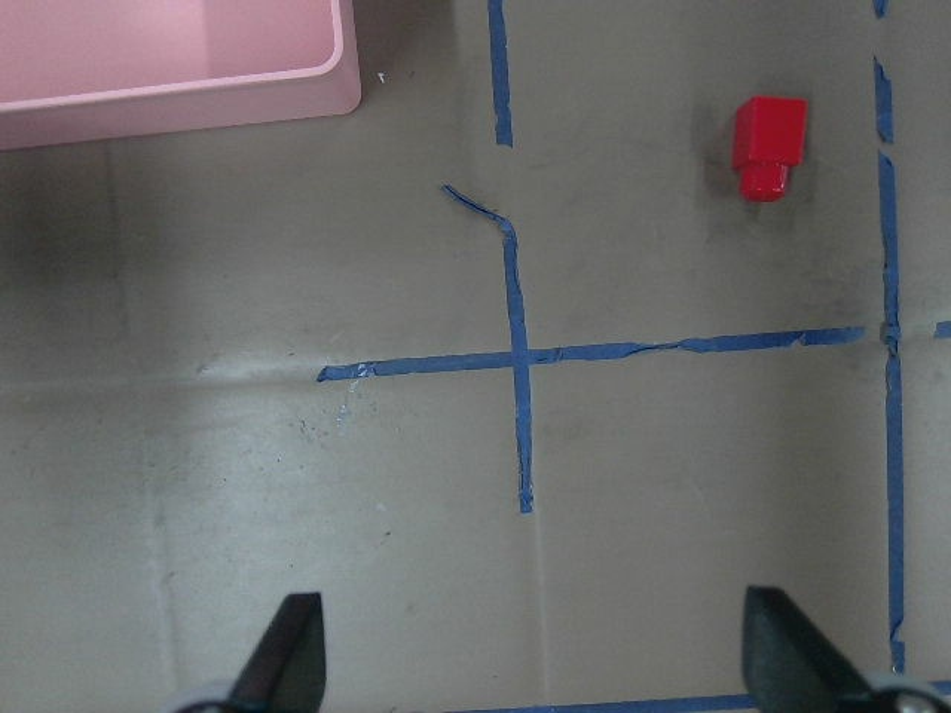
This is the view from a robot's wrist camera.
In its own frame, the gripper should go toward the red block at (770, 122) by 15.6 centimeters to the right and 16.6 centimeters up.
Depth-wise, along the approach, the red block at (770, 122) lies in front of the fingers by 26.0 centimeters.
